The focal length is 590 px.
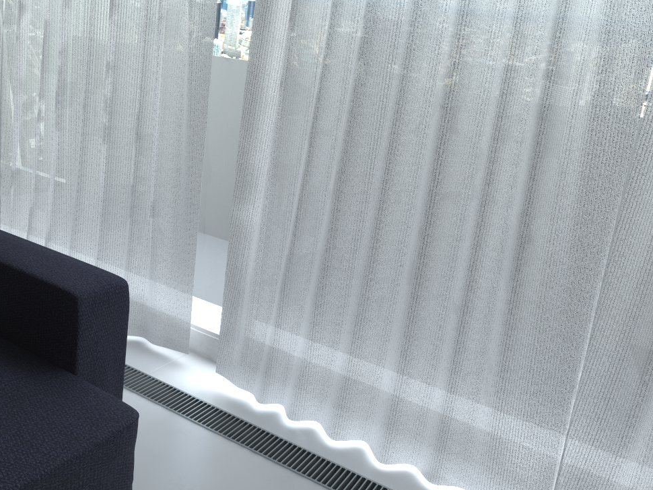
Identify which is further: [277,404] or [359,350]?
[277,404]

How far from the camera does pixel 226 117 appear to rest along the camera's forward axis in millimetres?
2088

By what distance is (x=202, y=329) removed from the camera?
229 centimetres

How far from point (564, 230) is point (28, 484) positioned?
1.29m

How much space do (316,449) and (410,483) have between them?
0.29 metres

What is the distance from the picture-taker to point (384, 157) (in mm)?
1659

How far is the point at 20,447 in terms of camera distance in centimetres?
123

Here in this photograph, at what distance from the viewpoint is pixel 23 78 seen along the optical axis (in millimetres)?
2360

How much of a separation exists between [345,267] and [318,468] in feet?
1.89

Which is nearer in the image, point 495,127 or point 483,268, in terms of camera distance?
point 495,127

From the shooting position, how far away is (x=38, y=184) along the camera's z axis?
2468mm

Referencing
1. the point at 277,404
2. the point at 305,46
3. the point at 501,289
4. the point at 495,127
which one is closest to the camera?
the point at 495,127

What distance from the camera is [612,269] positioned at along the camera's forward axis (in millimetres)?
1434

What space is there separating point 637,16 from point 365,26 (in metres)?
0.66

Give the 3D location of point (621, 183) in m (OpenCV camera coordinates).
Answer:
(0.69, -0.14, 1.39)

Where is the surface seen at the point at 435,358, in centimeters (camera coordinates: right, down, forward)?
(31, 32, 173)

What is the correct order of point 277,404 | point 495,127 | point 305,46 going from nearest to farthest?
1. point 495,127
2. point 305,46
3. point 277,404

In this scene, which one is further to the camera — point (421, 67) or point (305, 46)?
point (305, 46)

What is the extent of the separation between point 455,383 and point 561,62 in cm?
89

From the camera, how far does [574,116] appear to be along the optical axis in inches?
56.5

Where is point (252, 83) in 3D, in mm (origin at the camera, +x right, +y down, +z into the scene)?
(-232, -500, 1817)

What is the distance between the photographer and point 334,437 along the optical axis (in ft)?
6.20

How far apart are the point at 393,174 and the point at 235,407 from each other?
0.95m
